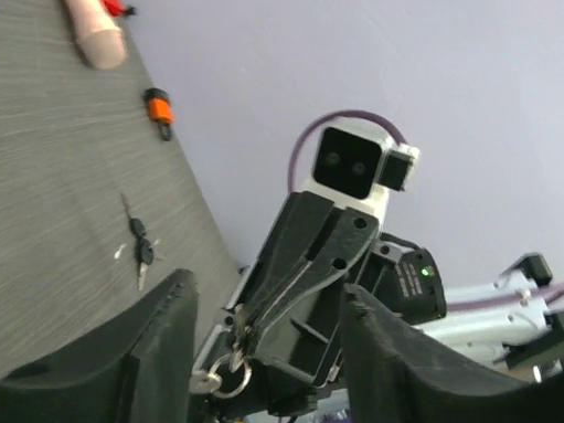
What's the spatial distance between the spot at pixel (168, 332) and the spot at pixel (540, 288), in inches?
18.6 inches
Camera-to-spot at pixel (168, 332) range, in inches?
3.9 inches
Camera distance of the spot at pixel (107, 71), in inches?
23.8 inches
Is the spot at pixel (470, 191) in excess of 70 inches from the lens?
nope
